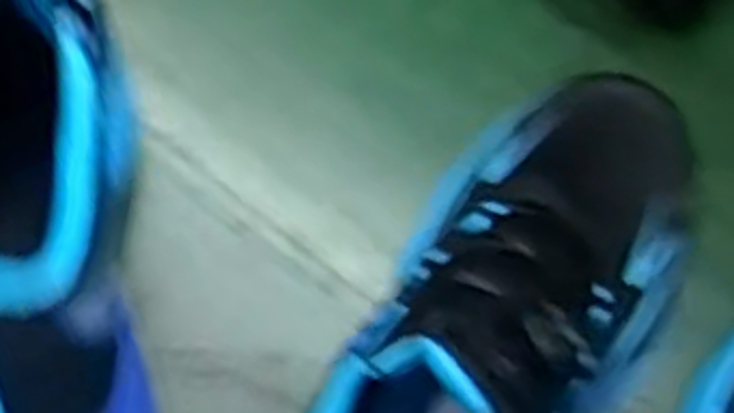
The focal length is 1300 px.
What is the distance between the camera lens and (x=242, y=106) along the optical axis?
1.801ft

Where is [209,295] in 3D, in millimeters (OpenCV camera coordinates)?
(-62, 35, 504)

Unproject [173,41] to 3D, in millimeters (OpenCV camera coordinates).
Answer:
(-83, -70, 554)

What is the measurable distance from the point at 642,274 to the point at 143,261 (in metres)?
0.190

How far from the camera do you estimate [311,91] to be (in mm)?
550

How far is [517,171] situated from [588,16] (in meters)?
0.120

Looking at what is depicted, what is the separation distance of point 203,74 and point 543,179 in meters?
0.161

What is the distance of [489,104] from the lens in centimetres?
54.7

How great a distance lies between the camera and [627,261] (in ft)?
1.565

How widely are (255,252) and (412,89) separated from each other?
0.099 metres

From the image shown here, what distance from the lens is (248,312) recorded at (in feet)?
1.649

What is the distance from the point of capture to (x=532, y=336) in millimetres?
362

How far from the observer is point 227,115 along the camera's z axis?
0.548 metres

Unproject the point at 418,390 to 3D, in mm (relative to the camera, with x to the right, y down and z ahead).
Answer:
(18, 66, 468)

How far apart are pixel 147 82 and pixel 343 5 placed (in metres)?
0.090

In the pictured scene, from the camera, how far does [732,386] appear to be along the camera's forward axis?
49.0 centimetres

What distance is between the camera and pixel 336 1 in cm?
56.0

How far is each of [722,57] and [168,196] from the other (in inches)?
9.44
